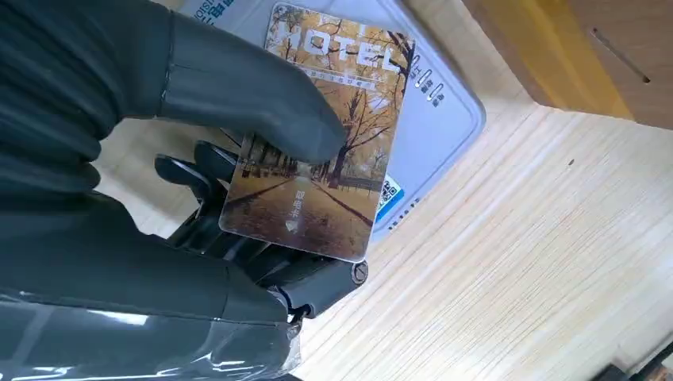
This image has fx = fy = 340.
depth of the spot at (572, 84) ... 155 millimeters.
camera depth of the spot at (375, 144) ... 125 millimeters.
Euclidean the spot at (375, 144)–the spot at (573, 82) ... 103 millimeters.
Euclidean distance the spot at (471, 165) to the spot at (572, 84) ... 64 millimeters.
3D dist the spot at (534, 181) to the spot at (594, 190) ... 49 millimeters.
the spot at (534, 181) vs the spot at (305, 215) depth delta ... 91 millimeters.
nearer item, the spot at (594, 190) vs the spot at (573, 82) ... The spot at (573, 82).
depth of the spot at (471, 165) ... 202 millimeters.
